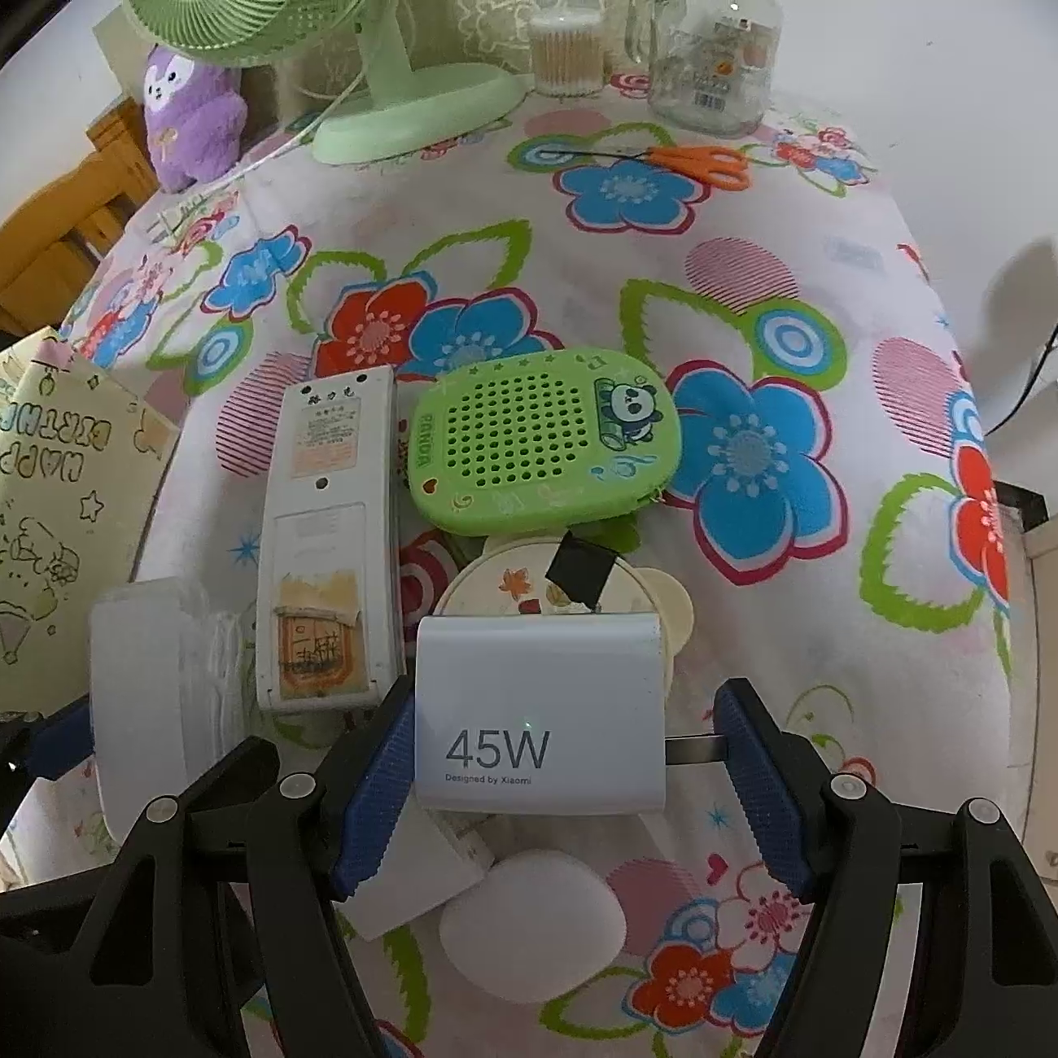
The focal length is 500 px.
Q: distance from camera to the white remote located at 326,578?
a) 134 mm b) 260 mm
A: a
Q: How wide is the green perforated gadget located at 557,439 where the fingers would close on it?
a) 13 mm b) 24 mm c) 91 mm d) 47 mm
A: c
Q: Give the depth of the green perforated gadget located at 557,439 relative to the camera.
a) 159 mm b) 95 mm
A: a
